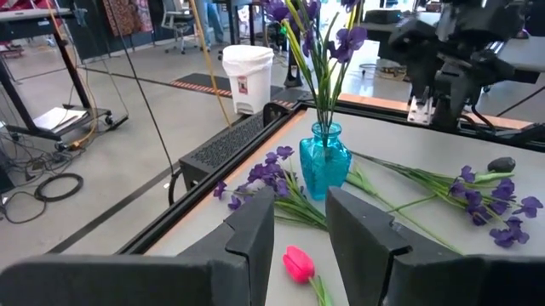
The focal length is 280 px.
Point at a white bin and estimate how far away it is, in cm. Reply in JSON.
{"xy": [247, 59], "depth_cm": 235.5}
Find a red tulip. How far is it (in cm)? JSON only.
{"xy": [298, 263], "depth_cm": 33.7}
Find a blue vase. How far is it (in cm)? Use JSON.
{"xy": [326, 160], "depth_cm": 42.2}
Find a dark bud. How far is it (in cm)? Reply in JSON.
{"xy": [502, 165], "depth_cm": 50.1}
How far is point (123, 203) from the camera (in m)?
1.726
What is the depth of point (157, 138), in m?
2.410
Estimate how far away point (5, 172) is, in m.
1.874
